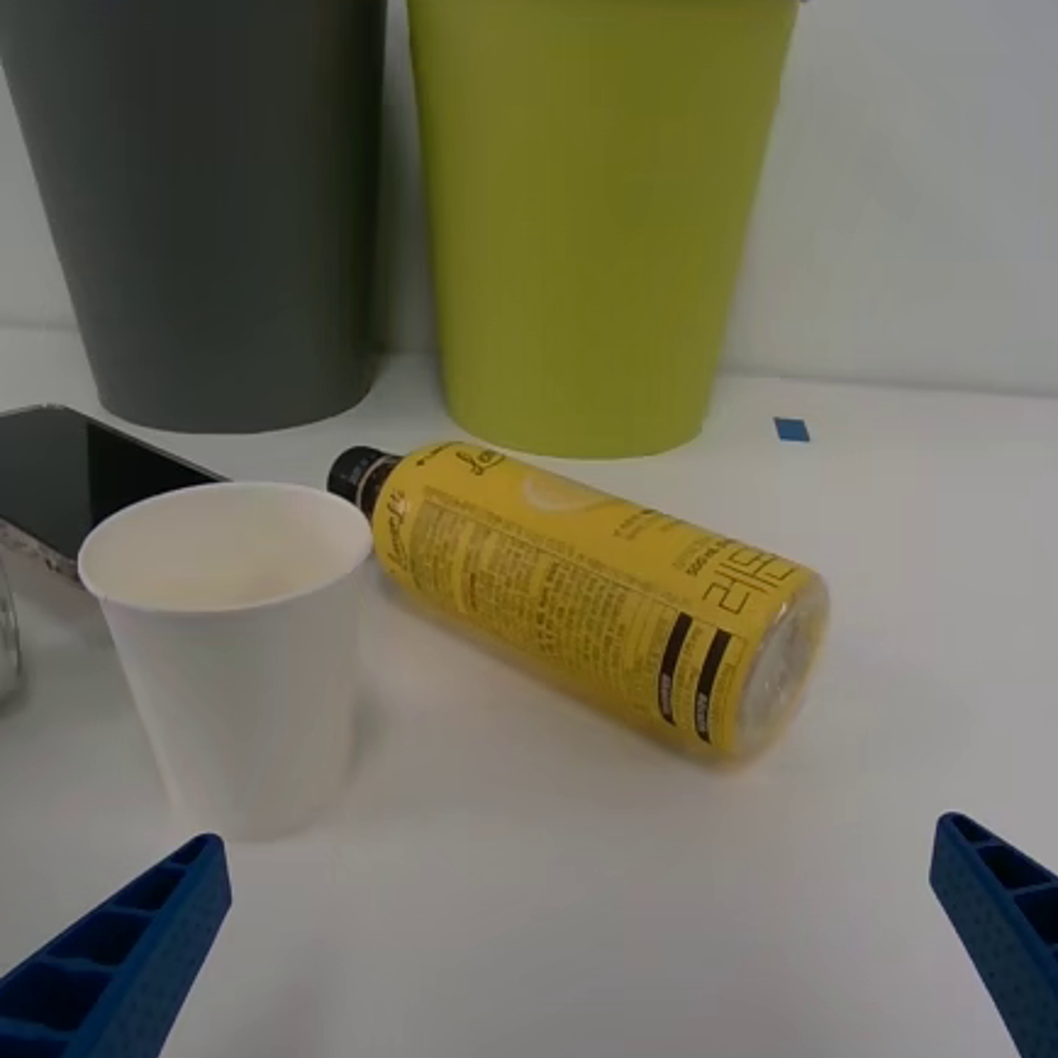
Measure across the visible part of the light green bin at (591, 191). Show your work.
Physical size ≈ 16.4 cm
Edges: (429, 207), (746, 218)
Apparent size = √((746 - 429)² + (218 - 207)²) = 317 px
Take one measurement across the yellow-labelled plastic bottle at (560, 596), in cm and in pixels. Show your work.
Physical size ≈ 6.2 cm
Edges: (536, 662), (599, 493)
Apparent size = √((599 - 536)² + (662 - 493)²) = 180 px
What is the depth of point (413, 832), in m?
0.275
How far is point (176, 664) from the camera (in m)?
0.224
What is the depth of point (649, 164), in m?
0.441
